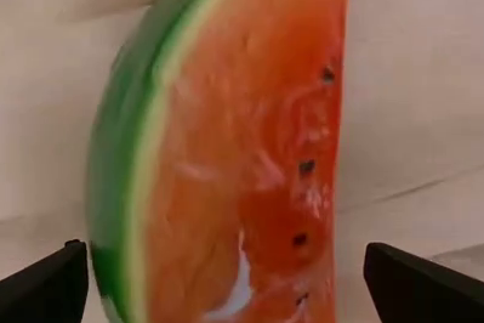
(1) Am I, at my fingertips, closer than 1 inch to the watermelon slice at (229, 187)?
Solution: No
